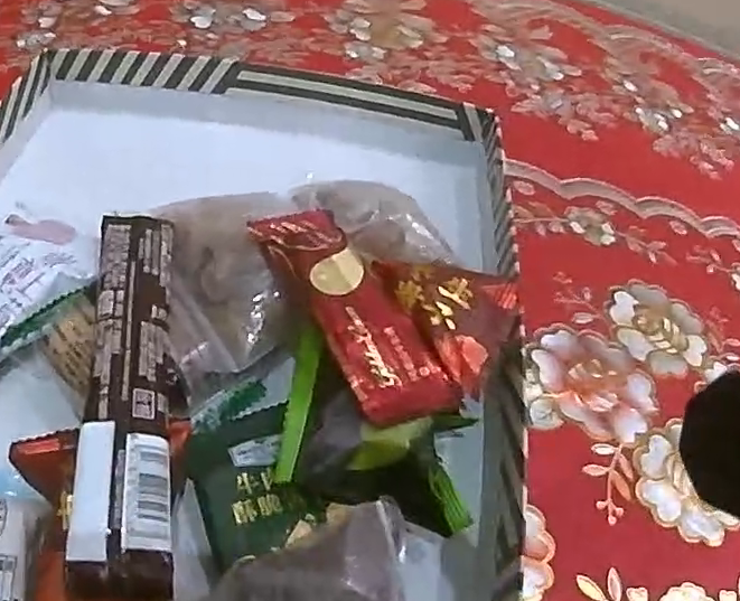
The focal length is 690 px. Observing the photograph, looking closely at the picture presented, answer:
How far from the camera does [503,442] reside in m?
0.214

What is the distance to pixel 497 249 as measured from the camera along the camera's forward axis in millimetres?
277

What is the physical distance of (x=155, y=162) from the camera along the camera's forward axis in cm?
30.6

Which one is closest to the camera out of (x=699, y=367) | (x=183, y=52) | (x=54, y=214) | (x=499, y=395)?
(x=499, y=395)

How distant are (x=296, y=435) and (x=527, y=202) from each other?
0.211 meters

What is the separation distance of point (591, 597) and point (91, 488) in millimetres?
167

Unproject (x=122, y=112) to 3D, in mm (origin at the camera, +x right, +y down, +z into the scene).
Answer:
(-119, -100, 327)

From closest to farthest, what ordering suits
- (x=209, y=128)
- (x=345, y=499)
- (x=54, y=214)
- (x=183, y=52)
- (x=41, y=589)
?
(x=41, y=589)
(x=345, y=499)
(x=54, y=214)
(x=209, y=128)
(x=183, y=52)

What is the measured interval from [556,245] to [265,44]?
213 millimetres

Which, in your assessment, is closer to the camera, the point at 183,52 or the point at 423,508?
the point at 423,508

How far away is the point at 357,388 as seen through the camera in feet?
0.619

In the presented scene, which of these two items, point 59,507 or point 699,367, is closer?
point 59,507

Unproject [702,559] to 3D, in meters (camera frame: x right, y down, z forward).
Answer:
(0.136, 0.088, 0.233)

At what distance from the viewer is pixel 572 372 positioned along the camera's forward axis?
0.276 meters

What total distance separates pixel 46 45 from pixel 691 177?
41.1cm

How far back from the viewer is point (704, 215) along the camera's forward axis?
38.8cm

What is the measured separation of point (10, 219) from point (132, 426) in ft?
0.410

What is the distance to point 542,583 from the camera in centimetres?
21.2

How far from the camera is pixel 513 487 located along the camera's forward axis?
19.5 centimetres

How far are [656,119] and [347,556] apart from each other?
16.49 inches

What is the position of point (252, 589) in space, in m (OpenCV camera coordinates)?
(-0.027, 0.069, 0.154)

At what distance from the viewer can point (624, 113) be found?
1.467 feet

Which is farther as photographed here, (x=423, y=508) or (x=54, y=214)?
(x=54, y=214)
